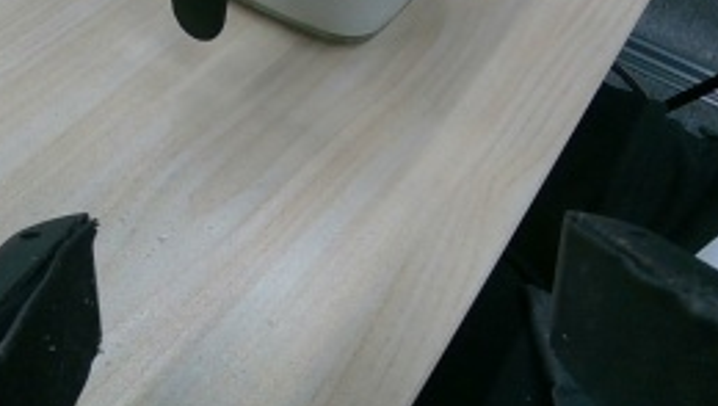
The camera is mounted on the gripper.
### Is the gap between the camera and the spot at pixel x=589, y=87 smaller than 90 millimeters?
nope

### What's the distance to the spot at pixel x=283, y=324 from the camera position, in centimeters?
Its depth is about 13.2 centimeters.

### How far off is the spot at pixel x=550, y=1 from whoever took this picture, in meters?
Close to 0.219 meters.

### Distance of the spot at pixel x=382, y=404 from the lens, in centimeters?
It's about 12.7 centimeters away.

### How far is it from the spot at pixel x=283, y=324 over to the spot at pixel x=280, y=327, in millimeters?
1 millimeter

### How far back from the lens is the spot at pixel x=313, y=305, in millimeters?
About 137 millimeters.

